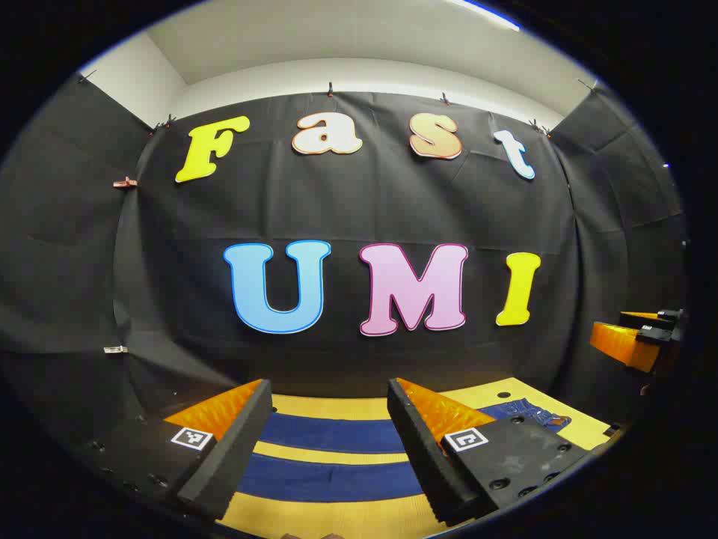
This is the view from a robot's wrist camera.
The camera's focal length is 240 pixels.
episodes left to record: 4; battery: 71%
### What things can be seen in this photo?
There are colourful letters on a black cloth backdrop, clips, a gripper with orange fingers and square tags, and a yellow surface with dark blue fabric on it.

### Guess how far the spot @ (333,202) is from the lens. (Unit: mm)
Its depth is about 735mm.

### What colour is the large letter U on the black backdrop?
The letter U is blue.

### Report the depth value at the spot at pixel (247,231). (Unit: mm)
The spot at pixel (247,231) sits about 708mm away.

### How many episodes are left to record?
4 episodes

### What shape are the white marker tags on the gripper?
Square

